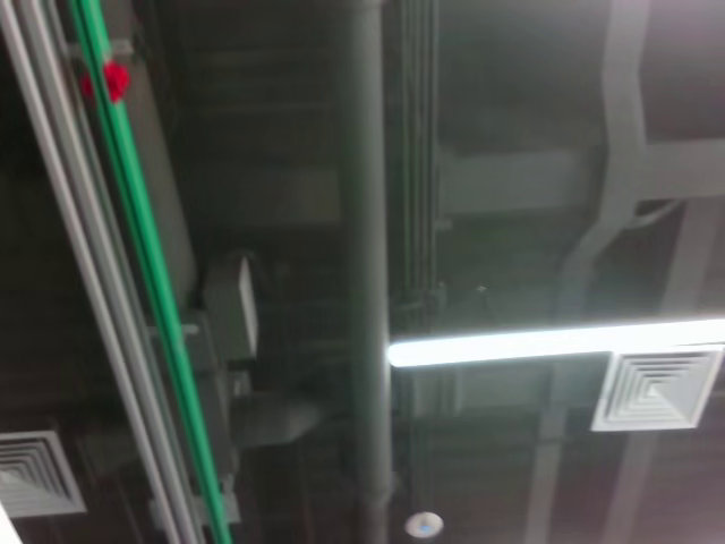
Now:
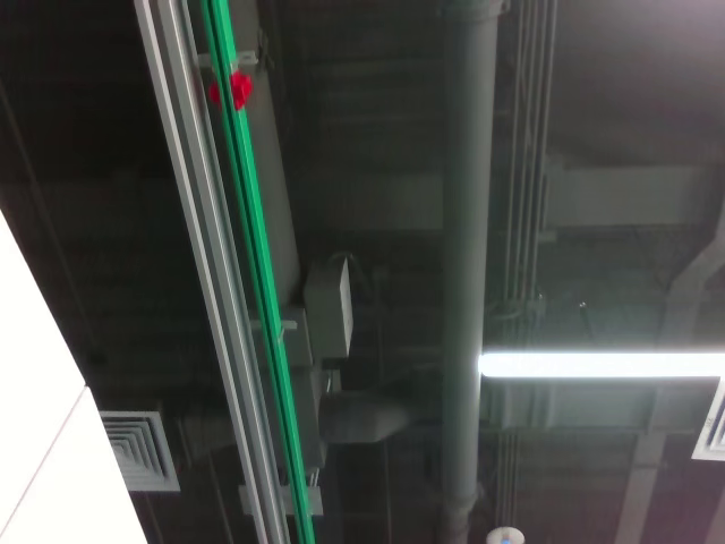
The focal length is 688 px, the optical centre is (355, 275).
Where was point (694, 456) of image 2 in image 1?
[594, 428]
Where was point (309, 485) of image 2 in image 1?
[223, 492]
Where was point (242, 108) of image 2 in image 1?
[120, 100]
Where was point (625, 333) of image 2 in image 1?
[523, 314]
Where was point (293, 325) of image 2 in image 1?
[194, 329]
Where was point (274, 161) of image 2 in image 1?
[161, 158]
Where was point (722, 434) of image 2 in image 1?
[618, 405]
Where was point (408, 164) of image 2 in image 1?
[303, 158]
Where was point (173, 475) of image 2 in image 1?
[77, 495]
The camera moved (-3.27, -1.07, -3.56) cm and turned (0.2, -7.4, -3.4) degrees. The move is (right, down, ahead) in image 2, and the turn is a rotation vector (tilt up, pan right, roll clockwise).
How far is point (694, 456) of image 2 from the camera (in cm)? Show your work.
In image 1: (594, 428)
Lens distortion: small
Corrected for the turn = (594, 428) rotated by (-0.2, 7.4, 3.4) degrees = (689, 456)
Shift in x = 689 - 694 = -5 px, too small to triangulate
Estimated depth ≈ 299.1 cm
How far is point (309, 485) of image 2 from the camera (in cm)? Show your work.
In image 1: (223, 492)
Lens distortion: small
Corrected for the turn = (223, 492) rotated by (-0.2, 7.4, 3.4) degrees = (301, 485)
Shift in x = 301 - 309 = -8 px, too small to triangulate
Estimated depth ≈ 298.9 cm
